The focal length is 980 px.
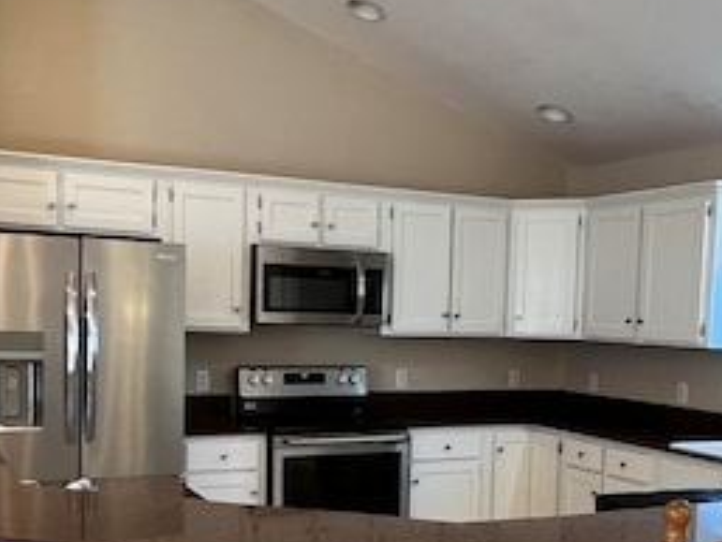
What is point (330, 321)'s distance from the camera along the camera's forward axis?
508 centimetres

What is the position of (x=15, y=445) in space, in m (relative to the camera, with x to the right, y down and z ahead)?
(-1.34, 0.69, 3.84)

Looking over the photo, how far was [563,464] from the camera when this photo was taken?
208 inches

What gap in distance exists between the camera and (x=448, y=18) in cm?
477

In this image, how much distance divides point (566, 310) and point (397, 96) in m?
1.55

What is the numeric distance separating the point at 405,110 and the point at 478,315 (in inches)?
49.1

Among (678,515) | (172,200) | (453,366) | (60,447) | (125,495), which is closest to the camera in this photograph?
(678,515)

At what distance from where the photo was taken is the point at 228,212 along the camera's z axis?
502cm

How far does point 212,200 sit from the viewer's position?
5.00m

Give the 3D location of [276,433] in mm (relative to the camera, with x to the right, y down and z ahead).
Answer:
(-413, 814, 4822)

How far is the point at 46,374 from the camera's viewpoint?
13.7 feet

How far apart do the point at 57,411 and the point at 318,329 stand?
173 centimetres

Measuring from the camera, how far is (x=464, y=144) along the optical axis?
5906 mm

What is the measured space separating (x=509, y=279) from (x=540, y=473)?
3.69 feet

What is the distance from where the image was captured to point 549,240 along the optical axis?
18.4 ft

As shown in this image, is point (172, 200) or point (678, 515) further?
point (172, 200)

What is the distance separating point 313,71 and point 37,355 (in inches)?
90.6

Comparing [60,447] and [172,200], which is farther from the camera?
[172,200]

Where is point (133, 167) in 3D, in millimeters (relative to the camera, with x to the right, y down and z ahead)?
(-1063, -468, 4807)

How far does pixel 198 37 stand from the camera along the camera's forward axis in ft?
17.6

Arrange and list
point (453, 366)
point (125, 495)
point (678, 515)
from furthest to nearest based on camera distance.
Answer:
point (453, 366) > point (125, 495) > point (678, 515)

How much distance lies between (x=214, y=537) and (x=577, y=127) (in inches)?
169
